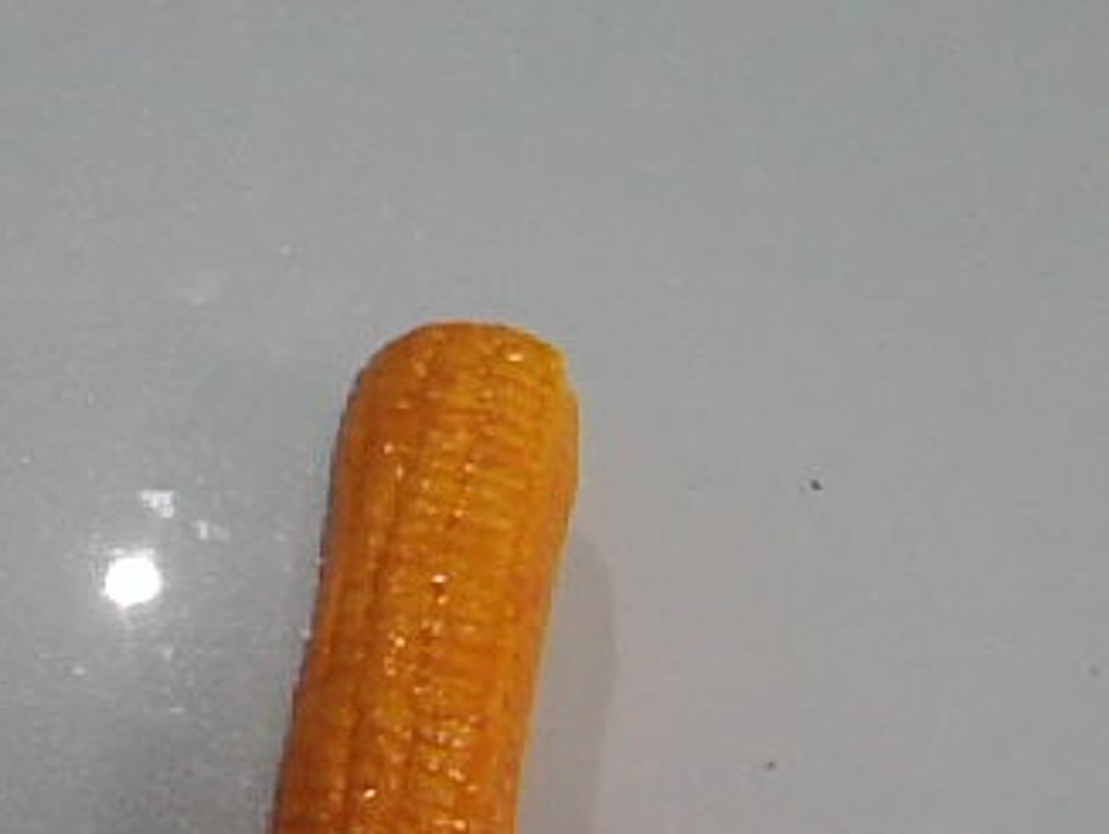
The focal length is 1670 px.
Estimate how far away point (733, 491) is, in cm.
33.8
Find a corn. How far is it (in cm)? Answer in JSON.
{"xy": [450, 485], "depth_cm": 28.1}
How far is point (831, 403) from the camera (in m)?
0.351
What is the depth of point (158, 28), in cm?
39.9
